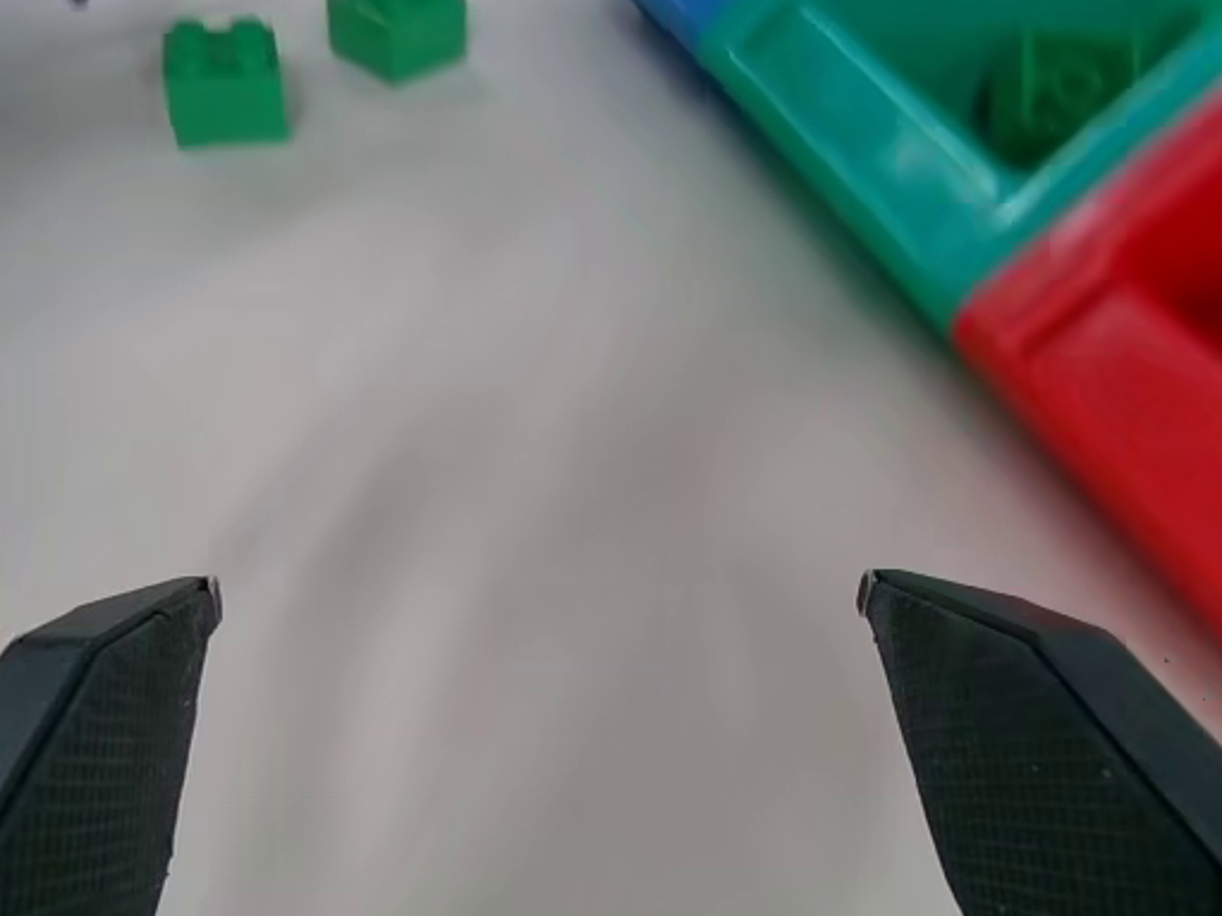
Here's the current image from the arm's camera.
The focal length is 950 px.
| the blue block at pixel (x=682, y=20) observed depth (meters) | 0.258 |
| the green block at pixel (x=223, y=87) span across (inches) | 1.2 |
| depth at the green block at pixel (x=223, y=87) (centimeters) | 24.7 |
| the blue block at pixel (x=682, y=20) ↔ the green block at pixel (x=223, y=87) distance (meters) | 0.126 |
